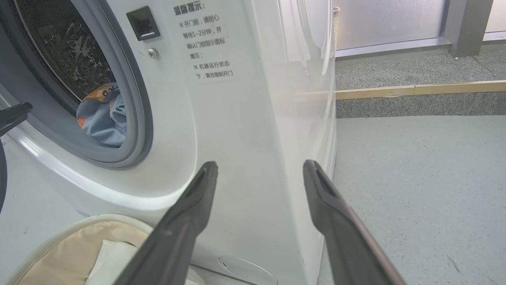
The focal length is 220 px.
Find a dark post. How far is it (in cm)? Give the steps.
Location: (469, 17)
Edges: (447, 9), (488, 19)
Size in pixels = sqrt((488 - 447)**2 + (19 - 9)**2) = 42 px
True size ~ 12.9 cm
Depth = focal length * true size / size in pixels = 220 * 12.9 / 42 = 67.6 cm
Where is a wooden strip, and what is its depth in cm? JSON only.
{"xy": [442, 87], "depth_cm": 63.3}
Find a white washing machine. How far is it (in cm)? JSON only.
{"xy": [243, 122], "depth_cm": 16.5}
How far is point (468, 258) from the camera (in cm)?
37.4
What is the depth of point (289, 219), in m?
0.226
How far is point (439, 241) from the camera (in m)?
0.408
